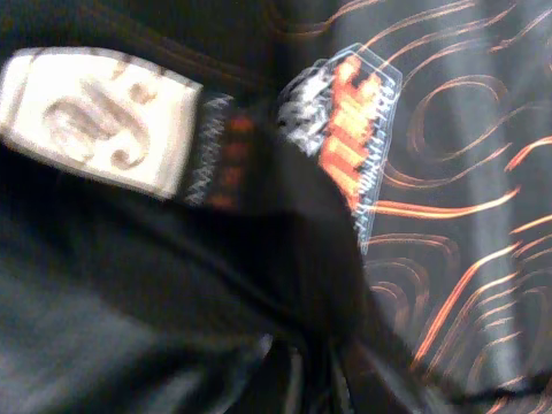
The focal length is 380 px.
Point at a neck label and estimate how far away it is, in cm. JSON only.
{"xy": [97, 121], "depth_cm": 10.0}
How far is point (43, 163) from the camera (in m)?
0.097
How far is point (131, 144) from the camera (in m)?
0.105
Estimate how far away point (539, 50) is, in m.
0.185
